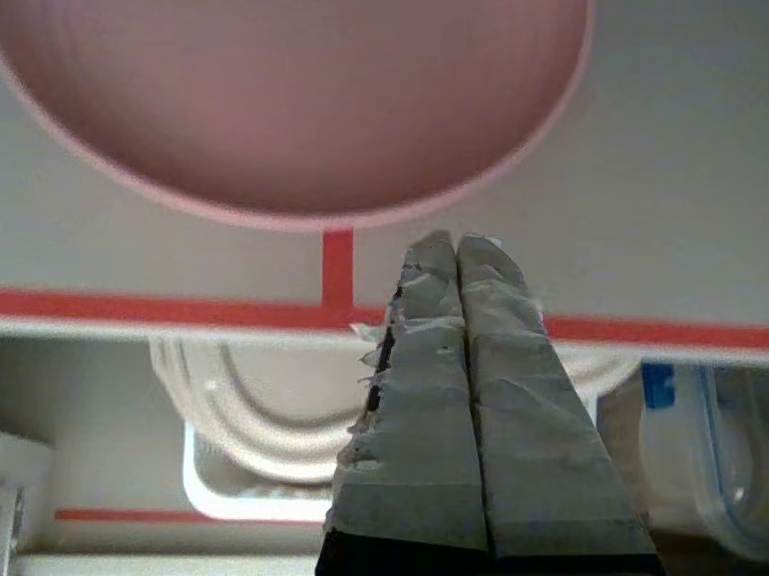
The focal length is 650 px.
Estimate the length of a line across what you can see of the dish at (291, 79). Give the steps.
Actual size ≈ 16.6 cm
Edge pixels: (7, 79), (580, 79)
Apparent size = 580 - 7 = 573 px
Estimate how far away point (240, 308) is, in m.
0.194
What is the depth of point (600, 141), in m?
0.228
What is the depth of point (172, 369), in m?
0.292
